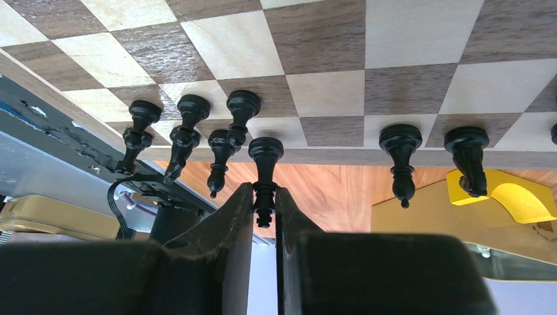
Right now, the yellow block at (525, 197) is 20.5 centimeters from the gripper tips.
